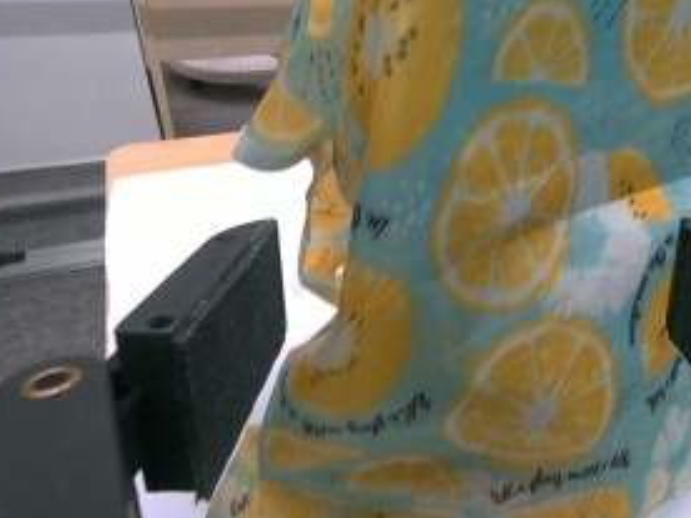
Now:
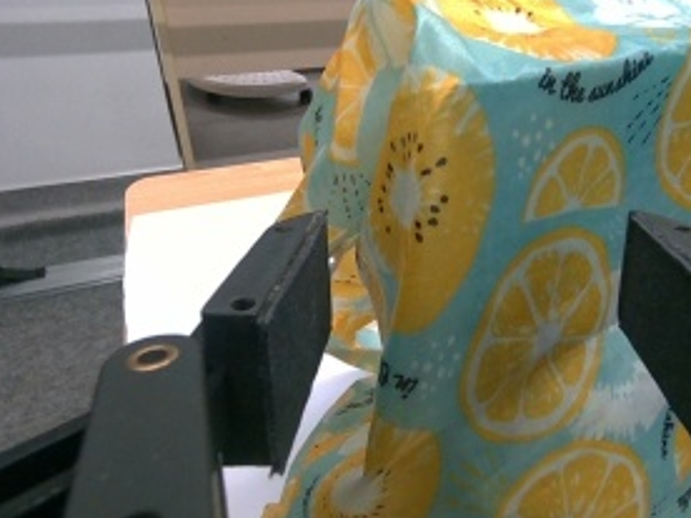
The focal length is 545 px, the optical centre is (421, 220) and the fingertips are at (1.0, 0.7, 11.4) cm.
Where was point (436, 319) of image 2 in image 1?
[406, 157]
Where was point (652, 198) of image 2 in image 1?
[618, 86]
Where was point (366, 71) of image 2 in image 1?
out of view
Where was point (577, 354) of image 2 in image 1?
[546, 234]
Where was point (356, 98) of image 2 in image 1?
out of view
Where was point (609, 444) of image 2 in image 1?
[578, 323]
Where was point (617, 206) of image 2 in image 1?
[583, 87]
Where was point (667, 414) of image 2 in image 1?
[635, 304]
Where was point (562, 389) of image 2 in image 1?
[531, 265]
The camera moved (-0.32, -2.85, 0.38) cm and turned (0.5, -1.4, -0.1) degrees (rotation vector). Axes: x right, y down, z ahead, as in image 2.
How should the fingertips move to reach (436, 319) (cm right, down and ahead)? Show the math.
Same point in image 1: (406, 157)
Lens distortion: small
Corrected for the turn = (406, 157) rotated by (-0.5, 1.4, 0.1) degrees = (419, 162)
Parallax in y = 162 - 319 = -157 px
Pixels from centre = 162 - 220 = -58 px
Depth = (focal length * move down - pixels from centre * move ahead) / parallax = (545 * (-2.85) - (-58) * 0.38) / (-157) = (-1553.25 - (-22.04)) / (-157) = -1531.21 / (-157) = 9.8 cm
Right of the camera = (x - centre x) * depth / focal length = (436 - 421) * 9.8 / 545 = 0.3 cm
Down from the camera = (y - centre y) * depth / focal length = (319 - 220) * 9.8 / 545 = 1.8 cm
From the fingertips = (right, down, depth) - fingertips = (0.3, 1.8, 9.8) - (1.0, 0.7, 11.4) = (-0.7, 1.1, -1.6) cm
Would closing now pinch that exact spot? yes
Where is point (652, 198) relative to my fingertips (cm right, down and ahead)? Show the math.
Same point in image 1: (618, 86)
Lens distortion: small
Corrected for the turn = (618, 86) rotated by (-0.5, 1.4, 0.1) degrees = (633, 90)
Parallax in y = 90 - 198 = -108 px
Pixels from centre = 90 - 220 = -130 px
Depth = (focal length * move down - pixels from centre * move ahead) / parallax = (545 * (-2.85) - (-130) * 0.38) / (-108) = (-1553.25 - (-49.4)) / (-108) = -1503.85 / (-108) = 13.9 cm
Right of the camera = (x - centre x) * depth / focal length = (652 - 421) * 13.9 / 545 = 5.9 cm
Down from the camera = (y - centre y) * depth / focal length = (198 - 220) * 13.9 / 545 = -0.6 cm
From the fingertips = (right, down, depth) - fingertips = (5.9, -0.6, 13.9) - (1.0, 0.7, 11.4) = (4.9, -1.3, 2.5) cm
Would closing now pinch that exact spot? no
